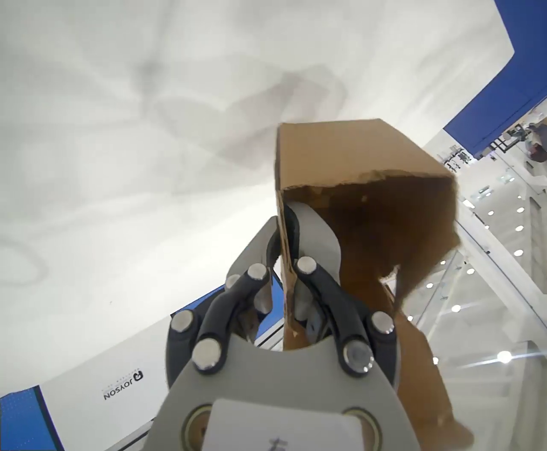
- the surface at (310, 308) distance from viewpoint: 85 mm
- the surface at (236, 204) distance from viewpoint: 198 mm
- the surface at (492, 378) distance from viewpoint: 2964 mm
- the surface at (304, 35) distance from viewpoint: 92 mm
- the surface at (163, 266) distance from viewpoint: 217 mm
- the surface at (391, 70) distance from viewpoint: 157 mm
